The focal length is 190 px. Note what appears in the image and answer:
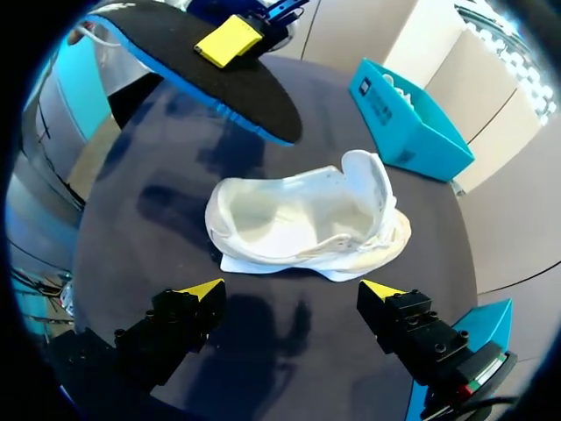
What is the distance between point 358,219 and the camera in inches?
8.55

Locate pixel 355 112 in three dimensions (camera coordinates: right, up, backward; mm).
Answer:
(180, 296, -449)

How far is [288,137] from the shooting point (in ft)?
0.335

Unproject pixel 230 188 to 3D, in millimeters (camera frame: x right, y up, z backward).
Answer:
(-50, 23, -142)

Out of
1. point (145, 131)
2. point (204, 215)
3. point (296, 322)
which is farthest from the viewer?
point (145, 131)

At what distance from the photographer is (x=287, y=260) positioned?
15.9 cm

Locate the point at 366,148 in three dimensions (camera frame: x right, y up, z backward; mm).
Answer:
(172, 156, -385)

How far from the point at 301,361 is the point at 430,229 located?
37.4cm

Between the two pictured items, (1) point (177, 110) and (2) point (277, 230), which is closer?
(2) point (277, 230)

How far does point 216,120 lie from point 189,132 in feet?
0.199

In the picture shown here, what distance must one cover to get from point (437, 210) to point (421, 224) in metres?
0.109

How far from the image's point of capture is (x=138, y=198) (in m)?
0.226

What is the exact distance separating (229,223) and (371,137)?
42.5 centimetres

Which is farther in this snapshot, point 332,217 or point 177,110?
point 177,110

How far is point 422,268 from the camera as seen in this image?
288 mm

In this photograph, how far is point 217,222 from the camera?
0.136m

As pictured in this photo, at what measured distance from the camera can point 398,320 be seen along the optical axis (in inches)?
2.37

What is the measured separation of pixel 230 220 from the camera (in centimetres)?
13.9

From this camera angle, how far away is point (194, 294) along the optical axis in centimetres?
7.9

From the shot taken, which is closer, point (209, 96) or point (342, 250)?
point (209, 96)

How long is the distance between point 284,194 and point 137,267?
0.771 feet

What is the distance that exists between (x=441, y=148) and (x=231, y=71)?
450mm

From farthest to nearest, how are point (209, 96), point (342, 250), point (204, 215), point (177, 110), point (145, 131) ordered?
1. point (177, 110)
2. point (145, 131)
3. point (204, 215)
4. point (342, 250)
5. point (209, 96)
